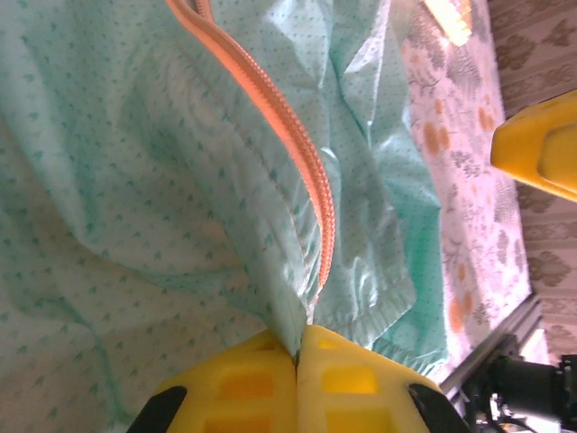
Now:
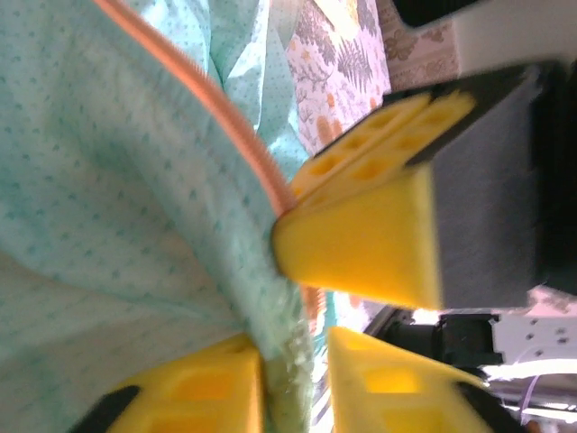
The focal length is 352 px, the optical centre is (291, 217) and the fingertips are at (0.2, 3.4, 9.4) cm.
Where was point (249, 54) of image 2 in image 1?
[367, 49]
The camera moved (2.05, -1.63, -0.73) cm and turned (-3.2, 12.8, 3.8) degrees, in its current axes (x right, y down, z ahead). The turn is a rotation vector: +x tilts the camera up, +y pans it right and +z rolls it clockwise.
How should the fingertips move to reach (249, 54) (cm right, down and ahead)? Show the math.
Match in image 1: (367, 49)
Lens distortion: small
With the camera's turn undone = (367, 49) rotated by (3.2, -12.8, -3.8) degrees = (276, 26)
Parallax in y = 26 - 54 = -28 px
Pixels from centre = 26 - 217 = -191 px
Depth = (focal length × move down - pixels from centre × move ahead) / parallax = (352 × (-1.63) - (-191) × (-0.73)) / (-28) = (-573.76 - 139.43) / (-28) = -713.19 / (-28) = 25.5 cm
Right of the camera = (x - centre x) × depth / focal length = (249 - 291) × 25.5 / 352 = -3.0 cm
Down from the camera = (y - centre y) × depth / focal length = (54 - 217) × 25.5 / 352 = -11.8 cm
Offset = (right, down, depth) - fingertips = (-3.0, -11.8, 25.5) - (0.2, 3.4, 9.4) = (-3.2, -15.2, 16.1) cm
Between the fingers? no
